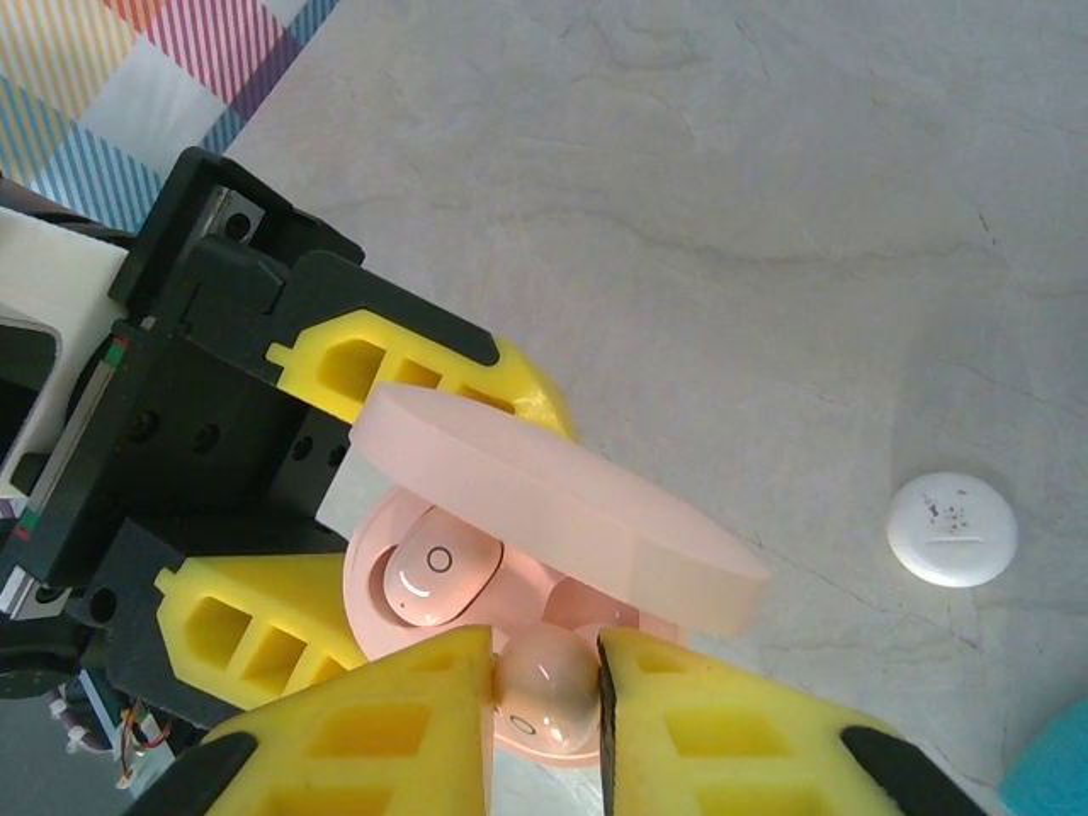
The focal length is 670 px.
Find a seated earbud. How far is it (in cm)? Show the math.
Position in the image: (447, 560)
Endpoints: (401, 541), (473, 598)
Span in pixels = sqrt((473 - 401)**2 + (598 - 541)**2) = 92 px
Physical span ~ 1.5 cm
Distance = focal length * physical span / span in pixels = 670 * 1.5 / 92 = 10.9 cm
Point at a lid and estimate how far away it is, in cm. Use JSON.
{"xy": [553, 500], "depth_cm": 7.4}
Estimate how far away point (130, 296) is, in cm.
12.3
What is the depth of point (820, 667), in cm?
30.7
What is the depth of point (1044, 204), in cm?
31.8
